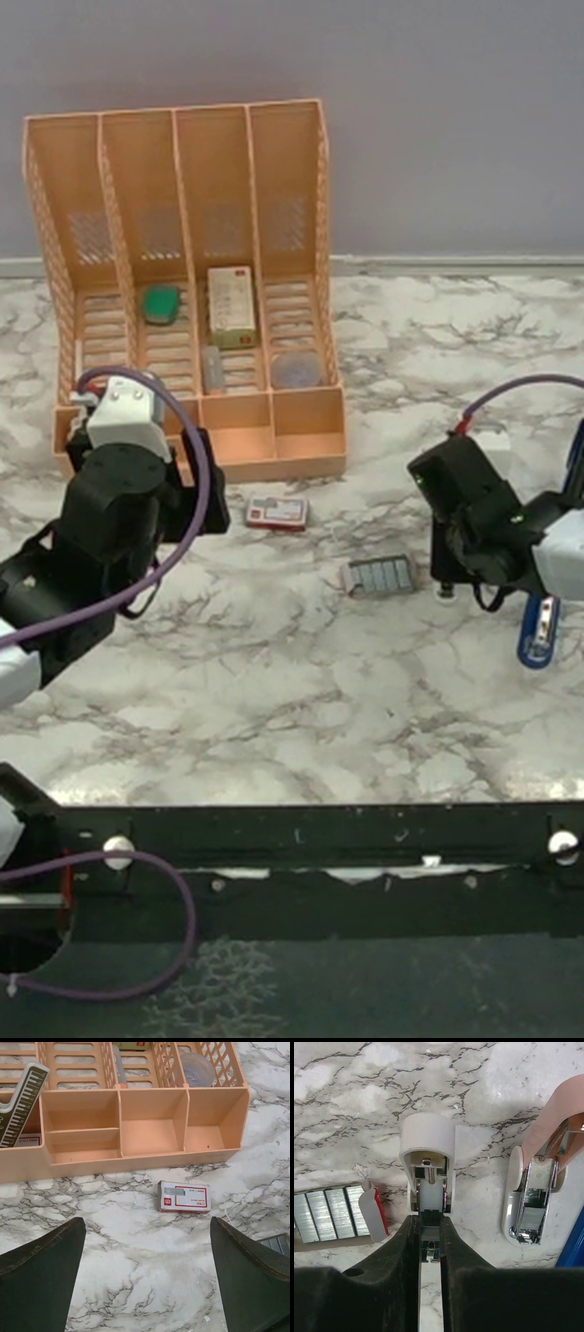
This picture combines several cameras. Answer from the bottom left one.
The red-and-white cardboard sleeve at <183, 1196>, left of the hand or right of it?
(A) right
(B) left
A
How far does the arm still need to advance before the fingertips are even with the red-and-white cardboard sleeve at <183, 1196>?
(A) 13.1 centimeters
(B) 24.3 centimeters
A
